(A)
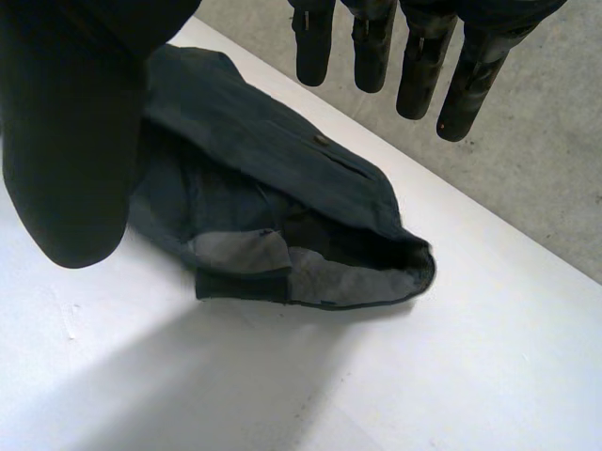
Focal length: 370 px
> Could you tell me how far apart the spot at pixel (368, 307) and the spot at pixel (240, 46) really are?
28.1 in.
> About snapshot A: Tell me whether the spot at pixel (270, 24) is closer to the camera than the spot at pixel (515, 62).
No.
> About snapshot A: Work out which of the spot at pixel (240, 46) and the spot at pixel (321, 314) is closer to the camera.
The spot at pixel (321, 314).
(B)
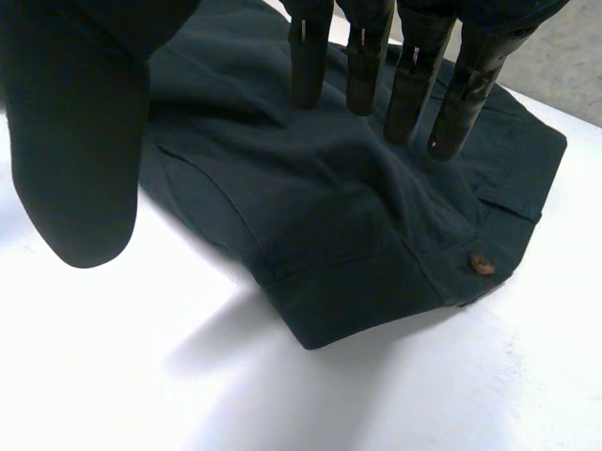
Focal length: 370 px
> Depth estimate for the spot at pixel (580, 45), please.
22.3 in.
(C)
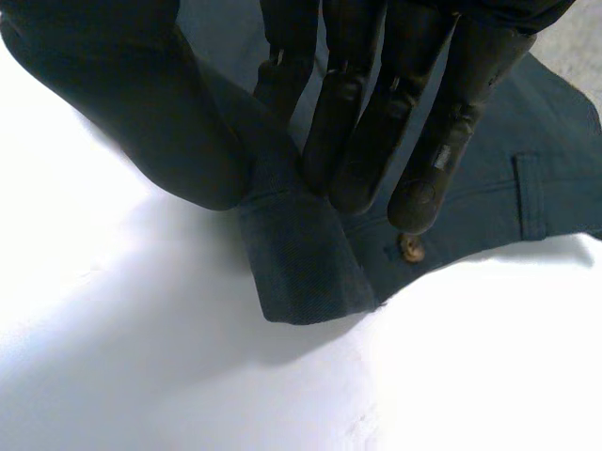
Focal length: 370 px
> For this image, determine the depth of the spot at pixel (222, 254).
6.1 in.
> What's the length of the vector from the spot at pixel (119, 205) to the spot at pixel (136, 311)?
1.7 in.
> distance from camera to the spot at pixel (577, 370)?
9.0 in.
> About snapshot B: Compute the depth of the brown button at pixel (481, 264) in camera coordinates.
9.6 in.
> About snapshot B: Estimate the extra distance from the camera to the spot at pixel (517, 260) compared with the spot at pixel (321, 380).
2.9 in.
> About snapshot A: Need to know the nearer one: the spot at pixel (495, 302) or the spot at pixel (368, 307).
The spot at pixel (368, 307).
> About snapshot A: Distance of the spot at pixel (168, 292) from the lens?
8.2 in.
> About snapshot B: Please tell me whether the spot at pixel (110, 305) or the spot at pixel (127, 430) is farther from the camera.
The spot at pixel (110, 305).
